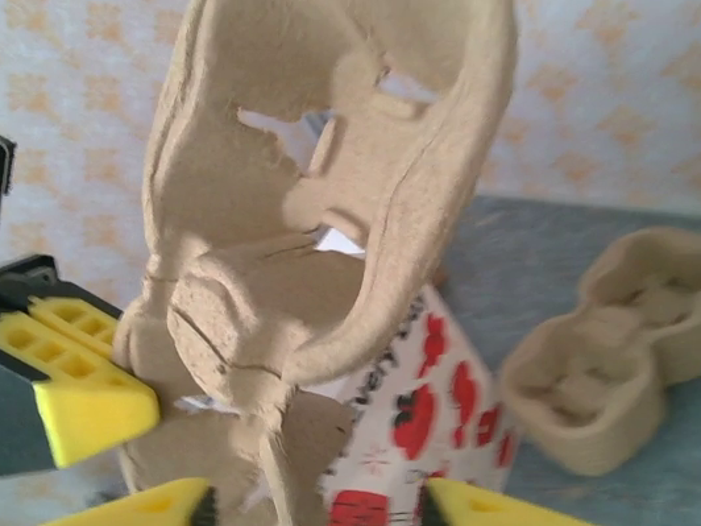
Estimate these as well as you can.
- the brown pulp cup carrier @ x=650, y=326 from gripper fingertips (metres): 0.440
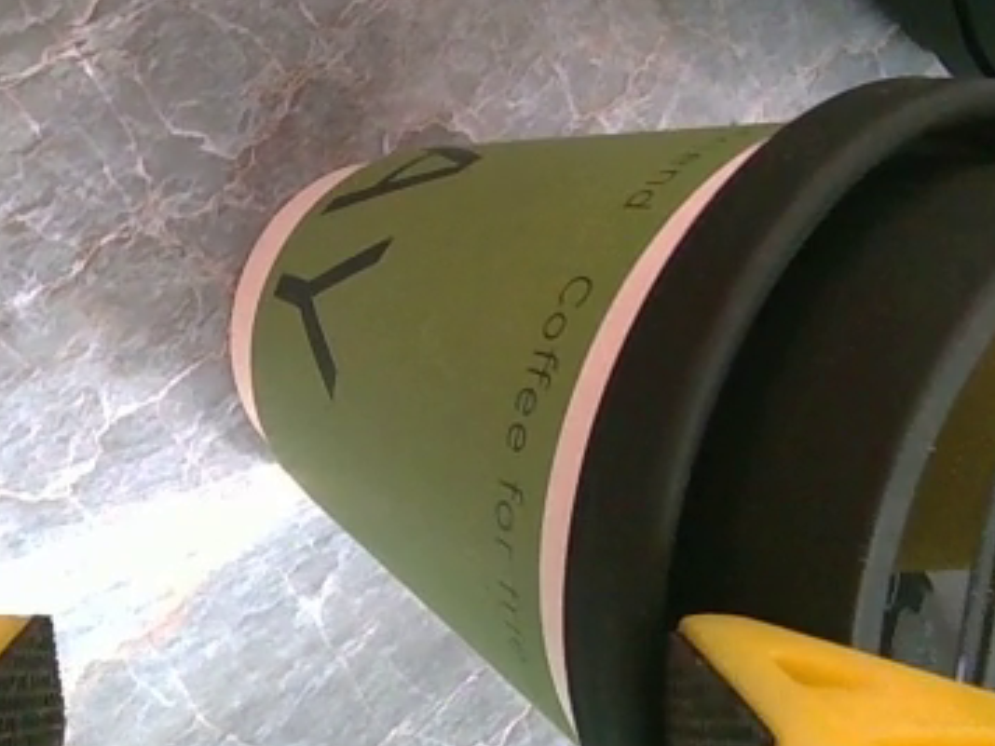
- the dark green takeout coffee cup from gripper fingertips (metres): 0.037
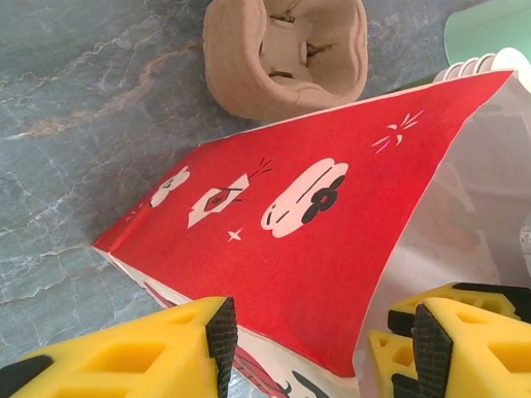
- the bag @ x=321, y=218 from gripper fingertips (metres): 0.039
